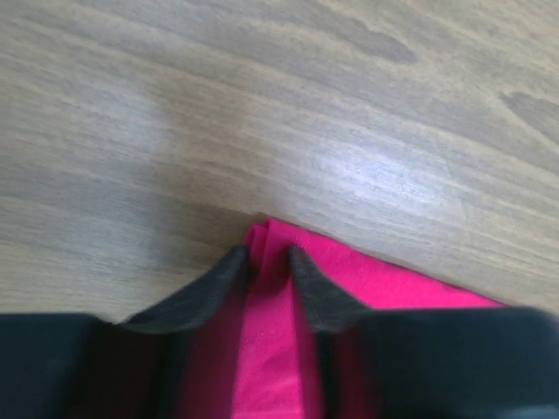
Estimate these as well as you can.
From the camera, how far is the spot at x=172, y=343?
(A) 5.1 centimeters (B) 10.9 centimeters
(A) 5.1 centimeters
From the camera, how far is the spot at x=337, y=237?
(A) 16.2 centimeters (B) 50.5 centimeters (C) 28.6 centimeters
(A) 16.2 centimeters
From the camera, how far is the spot at x=194, y=326?
(A) 3.1 centimeters (B) 6.5 centimeters
(B) 6.5 centimeters
From the camera, how far is the spot at x=79, y=233?
(A) 6.2 centimeters (B) 2.8 centimeters (C) 13.5 centimeters
(C) 13.5 centimeters
